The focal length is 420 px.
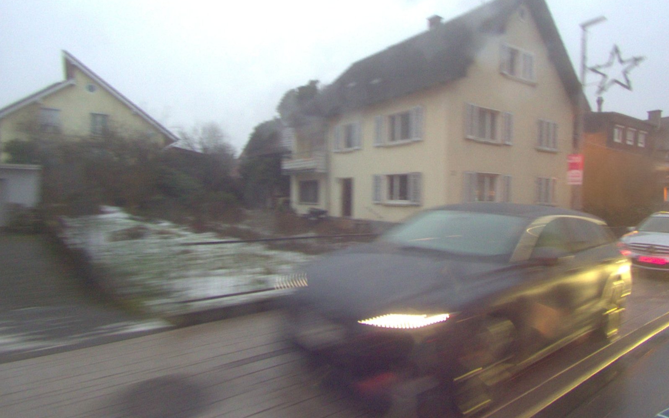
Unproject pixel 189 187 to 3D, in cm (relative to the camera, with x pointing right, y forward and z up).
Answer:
(-868, 2494, 121)

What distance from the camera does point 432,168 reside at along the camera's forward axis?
15642 mm

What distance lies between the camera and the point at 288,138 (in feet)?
89.6

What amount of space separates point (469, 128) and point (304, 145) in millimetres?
11824

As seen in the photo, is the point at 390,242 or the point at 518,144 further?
the point at 518,144

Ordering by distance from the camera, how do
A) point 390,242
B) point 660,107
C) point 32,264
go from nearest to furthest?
point 390,242
point 32,264
point 660,107

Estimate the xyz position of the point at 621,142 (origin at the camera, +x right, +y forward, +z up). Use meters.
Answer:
(15.76, 22.73, 3.52)

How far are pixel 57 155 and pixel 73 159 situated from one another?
3229 mm

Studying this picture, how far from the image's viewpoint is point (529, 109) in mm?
17645

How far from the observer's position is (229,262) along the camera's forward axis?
26.2 feet

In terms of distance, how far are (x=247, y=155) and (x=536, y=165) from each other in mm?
19768

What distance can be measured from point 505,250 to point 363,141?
1591 cm

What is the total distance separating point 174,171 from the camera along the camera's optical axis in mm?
26018

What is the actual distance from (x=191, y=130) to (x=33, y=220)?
55.1 feet

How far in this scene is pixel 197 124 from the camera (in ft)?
106

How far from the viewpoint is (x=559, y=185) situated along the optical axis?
62.5ft

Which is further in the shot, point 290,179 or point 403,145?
point 290,179

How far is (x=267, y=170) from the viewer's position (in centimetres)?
2708

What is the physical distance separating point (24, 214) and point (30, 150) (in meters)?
12.1

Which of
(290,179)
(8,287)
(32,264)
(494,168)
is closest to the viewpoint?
(8,287)

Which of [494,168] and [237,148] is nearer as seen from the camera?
[494,168]

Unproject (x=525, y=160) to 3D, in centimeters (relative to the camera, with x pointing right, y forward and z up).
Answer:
(804, 1748, 199)

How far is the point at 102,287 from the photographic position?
7612 mm
